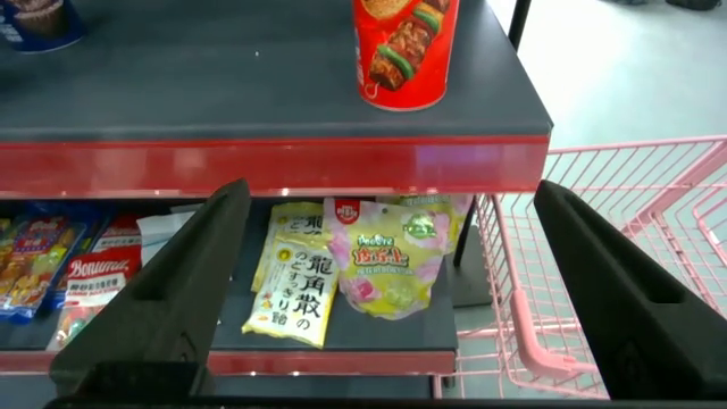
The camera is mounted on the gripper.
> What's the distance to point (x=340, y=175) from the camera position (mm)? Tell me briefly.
About 253 millimetres.
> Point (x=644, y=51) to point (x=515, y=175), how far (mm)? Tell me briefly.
Approximately 2528 millimetres.
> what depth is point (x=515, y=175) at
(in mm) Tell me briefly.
Its depth is about 260 millimetres.
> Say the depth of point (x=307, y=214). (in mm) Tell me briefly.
Point (x=307, y=214) sits about 721 millimetres away.
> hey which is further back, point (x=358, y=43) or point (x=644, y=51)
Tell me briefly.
The more distant is point (x=644, y=51).
